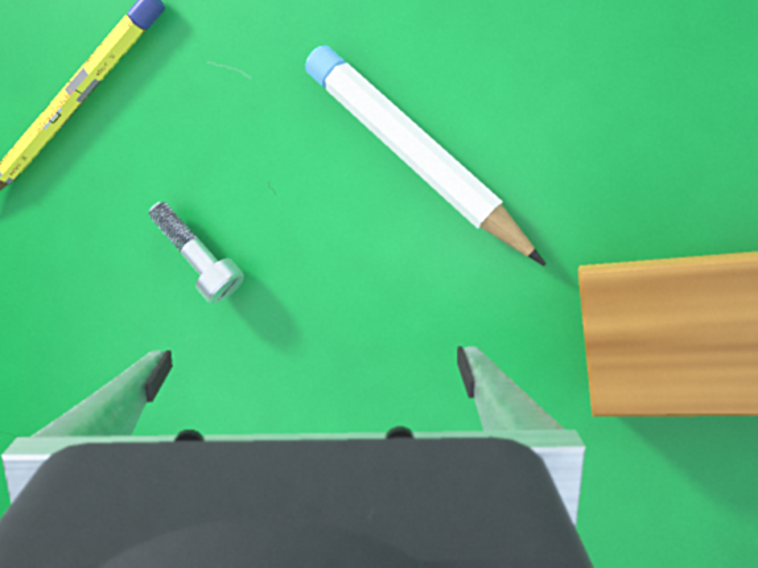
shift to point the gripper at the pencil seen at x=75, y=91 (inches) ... left by 3.6 / up by 2.2
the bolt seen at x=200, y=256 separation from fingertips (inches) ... 3.1
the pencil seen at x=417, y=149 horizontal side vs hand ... right
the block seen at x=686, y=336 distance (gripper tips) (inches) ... 3.6
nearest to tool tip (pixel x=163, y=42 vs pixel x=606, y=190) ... pixel x=606, y=190
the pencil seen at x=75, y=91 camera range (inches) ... 9.4
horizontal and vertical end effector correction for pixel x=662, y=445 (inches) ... right by 3.8 / down by 1.4
